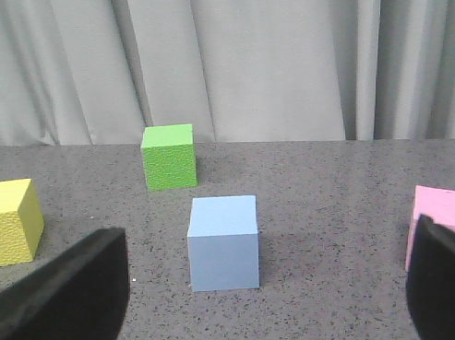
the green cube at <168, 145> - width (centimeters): 6
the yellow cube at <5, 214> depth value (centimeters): 42
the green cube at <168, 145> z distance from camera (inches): 21
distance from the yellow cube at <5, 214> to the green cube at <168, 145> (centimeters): 18
